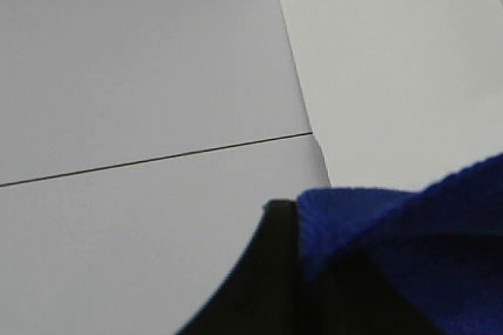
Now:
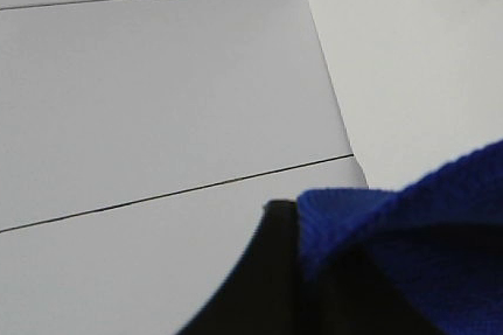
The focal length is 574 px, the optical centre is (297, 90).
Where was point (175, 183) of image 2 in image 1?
[137, 152]
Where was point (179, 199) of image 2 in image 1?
[140, 166]
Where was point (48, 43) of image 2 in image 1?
[12, 6]
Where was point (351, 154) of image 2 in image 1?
[310, 132]
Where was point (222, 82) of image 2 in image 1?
[187, 55]
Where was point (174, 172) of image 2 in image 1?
[136, 140]
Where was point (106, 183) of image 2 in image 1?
[67, 148]
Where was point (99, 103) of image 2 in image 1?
[63, 69]
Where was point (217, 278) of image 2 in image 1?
[175, 245]
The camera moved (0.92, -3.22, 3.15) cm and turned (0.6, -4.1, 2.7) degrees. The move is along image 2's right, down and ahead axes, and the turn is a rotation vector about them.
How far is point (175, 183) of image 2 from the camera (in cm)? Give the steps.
Same point in image 1: (137, 152)
Lens distortion: small
Without the rotation = (137, 152) rotated by (-0.6, 4.1, -2.7) degrees = (183, 163)
Disparity in y = 163 − 183 = -20 px
Pixels from centre = 163 − 90 = 73 px
Depth = (focal length × move down − pixels from centre × move ahead) ÷ disparity = (574 × (-3.22) − 73 × 3.15) ÷ (-20) = (-1848.28 − 229.95) ÷ (-20) = -2078.23 ÷ (-20) = 103.9 cm
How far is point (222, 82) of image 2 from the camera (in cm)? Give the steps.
Same point in image 1: (187, 55)
Lens distortion: small
Without the rotation = (187, 55) rotated by (-0.6, 4.1, -2.7) degrees = (228, 66)
Disparity in y = 66 − 82 = -16 px
Pixels from centre = 66 − 90 = -24 px
Depth = (focal length × move down − pixels from centre × move ahead) ÷ disparity = (574 × (-3.22) − (-24) × 3.15) ÷ (-16) = (-1848.28 − (-75.6)) ÷ (-16) = -1772.68 ÷ (-16) = 110.8 cm
